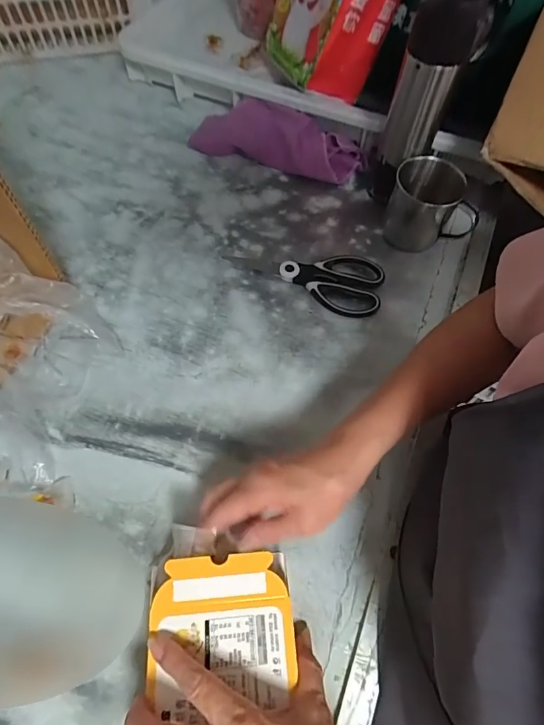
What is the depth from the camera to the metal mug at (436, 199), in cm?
52.0
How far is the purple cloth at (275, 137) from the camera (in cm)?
61.5
